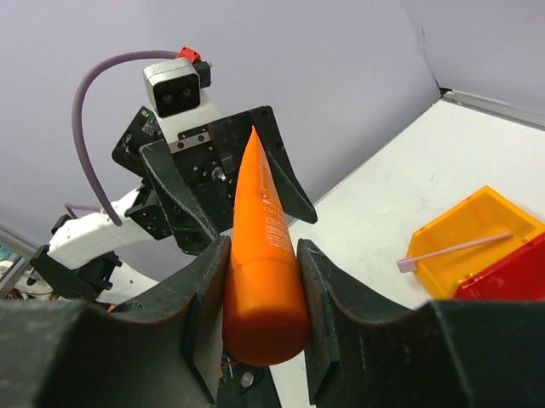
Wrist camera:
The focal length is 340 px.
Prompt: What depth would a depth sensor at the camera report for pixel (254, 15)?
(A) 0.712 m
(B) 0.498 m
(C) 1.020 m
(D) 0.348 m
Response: A

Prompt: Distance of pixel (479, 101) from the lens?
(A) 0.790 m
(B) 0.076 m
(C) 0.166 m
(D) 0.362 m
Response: A

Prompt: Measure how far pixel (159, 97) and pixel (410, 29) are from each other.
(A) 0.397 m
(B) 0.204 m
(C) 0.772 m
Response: C

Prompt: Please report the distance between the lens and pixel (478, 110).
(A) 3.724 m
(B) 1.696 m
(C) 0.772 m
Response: C

